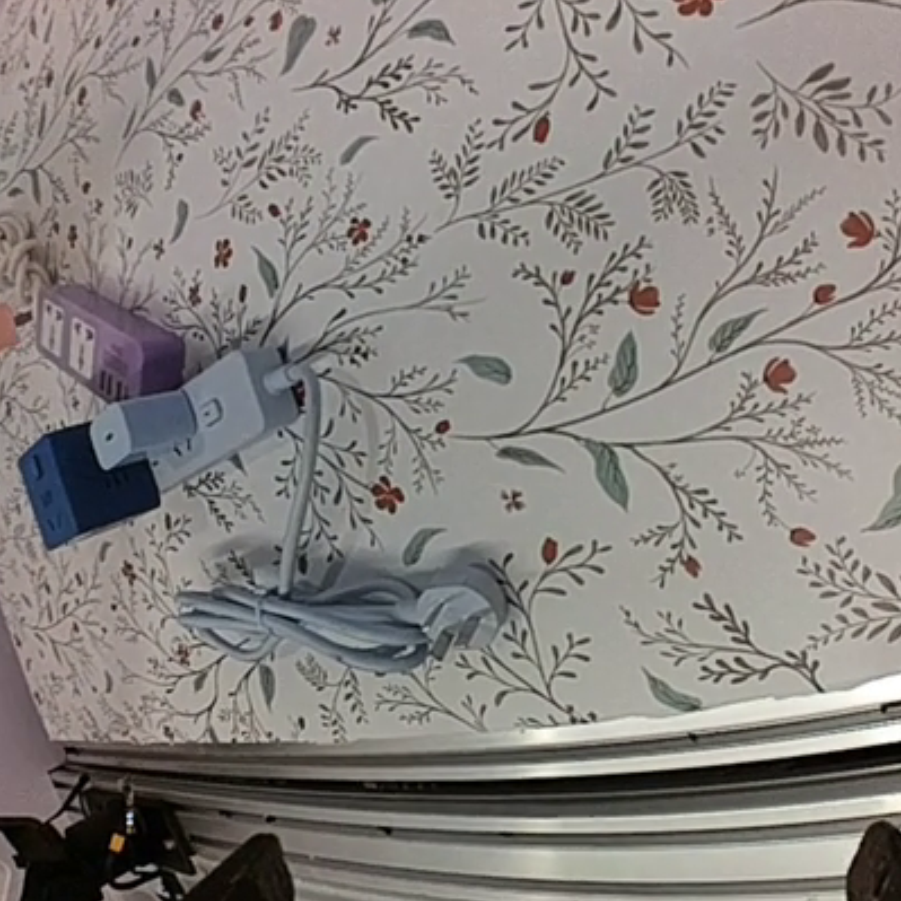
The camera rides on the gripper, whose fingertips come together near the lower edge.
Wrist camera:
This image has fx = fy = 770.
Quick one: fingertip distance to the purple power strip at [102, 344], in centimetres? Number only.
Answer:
44.2
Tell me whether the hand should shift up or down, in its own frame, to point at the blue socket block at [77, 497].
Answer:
down
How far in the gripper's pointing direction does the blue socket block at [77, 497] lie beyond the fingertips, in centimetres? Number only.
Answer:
26.3
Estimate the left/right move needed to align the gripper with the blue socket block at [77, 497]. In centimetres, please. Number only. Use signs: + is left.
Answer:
26.0
